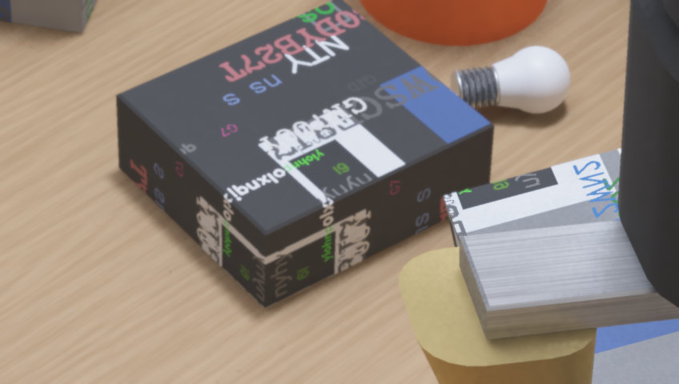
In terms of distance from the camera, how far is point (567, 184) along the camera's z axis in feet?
1.653

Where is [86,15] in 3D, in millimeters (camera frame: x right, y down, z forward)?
(-77, -53, 839)

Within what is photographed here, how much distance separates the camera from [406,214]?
76.6cm

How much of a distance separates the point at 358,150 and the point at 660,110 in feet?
1.253

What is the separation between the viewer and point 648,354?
46.1 centimetres

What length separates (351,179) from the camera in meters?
0.749

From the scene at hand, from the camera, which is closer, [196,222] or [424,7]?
[196,222]

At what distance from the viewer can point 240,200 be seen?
741 mm

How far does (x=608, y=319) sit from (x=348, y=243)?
364 mm

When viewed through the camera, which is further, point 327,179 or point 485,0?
point 485,0

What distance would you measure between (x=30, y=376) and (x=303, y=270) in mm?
80

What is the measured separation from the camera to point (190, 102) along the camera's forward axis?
77.2 centimetres

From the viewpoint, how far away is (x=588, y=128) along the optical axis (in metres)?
0.811

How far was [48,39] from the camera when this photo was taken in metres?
0.837

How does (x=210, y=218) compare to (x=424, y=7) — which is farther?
(x=424, y=7)

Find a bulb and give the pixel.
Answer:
[516,82]

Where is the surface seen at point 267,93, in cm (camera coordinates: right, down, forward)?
(-2.0, -2.8, 77.5)

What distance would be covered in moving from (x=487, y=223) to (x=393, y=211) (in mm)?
263
